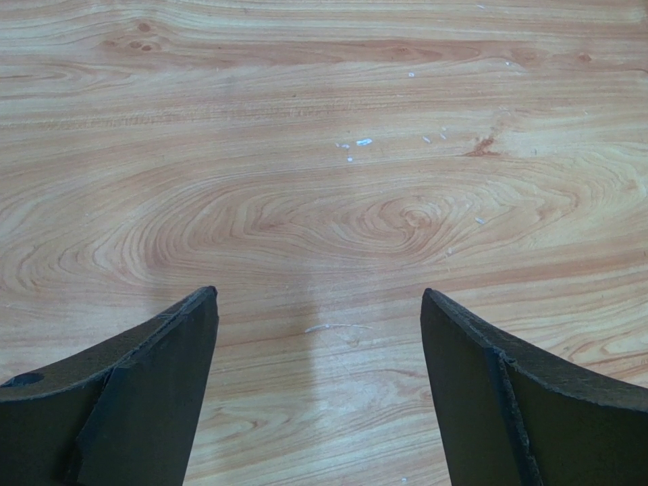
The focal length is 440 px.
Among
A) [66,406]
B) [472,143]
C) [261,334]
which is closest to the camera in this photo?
[66,406]

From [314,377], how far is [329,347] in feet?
0.05

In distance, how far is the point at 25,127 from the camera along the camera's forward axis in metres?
0.20

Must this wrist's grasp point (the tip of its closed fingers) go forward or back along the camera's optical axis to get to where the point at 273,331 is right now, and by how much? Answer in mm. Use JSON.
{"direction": "forward", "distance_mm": 60}

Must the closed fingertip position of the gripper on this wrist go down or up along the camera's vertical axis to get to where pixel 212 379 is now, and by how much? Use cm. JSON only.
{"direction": "down", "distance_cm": 4.2}

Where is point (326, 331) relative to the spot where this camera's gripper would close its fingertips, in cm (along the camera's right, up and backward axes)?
(0.3, -2.3, -6.6)

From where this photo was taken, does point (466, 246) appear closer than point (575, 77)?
Yes

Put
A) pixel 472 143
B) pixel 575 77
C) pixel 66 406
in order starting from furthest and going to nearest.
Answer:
pixel 575 77
pixel 472 143
pixel 66 406

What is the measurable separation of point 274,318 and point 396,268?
0.07 metres

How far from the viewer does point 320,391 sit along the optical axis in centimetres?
21.0

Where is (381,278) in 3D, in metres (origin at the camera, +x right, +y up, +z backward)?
(0.029, -0.018, -0.228)

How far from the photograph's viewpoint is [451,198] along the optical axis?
0.25 meters

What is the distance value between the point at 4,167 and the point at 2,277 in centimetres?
4.9

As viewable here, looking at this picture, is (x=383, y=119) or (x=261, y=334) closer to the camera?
(x=261, y=334)

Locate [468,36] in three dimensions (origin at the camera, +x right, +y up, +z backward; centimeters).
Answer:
(8.9, 12.8, -27.2)

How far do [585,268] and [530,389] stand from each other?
8.98 inches

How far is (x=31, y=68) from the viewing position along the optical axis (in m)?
0.20

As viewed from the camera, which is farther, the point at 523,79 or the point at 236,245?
the point at 523,79

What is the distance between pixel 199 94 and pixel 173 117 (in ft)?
0.06

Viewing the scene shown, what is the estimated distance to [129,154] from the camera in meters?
0.21

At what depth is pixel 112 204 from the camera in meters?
0.20

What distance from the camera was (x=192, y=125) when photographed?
217 mm

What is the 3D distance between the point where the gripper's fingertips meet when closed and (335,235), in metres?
0.08

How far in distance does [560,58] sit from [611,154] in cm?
7.1

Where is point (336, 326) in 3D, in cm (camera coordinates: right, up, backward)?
(0.6, -4.1, -21.7)

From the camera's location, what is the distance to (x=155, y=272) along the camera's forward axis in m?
0.20

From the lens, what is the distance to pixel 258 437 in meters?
0.20
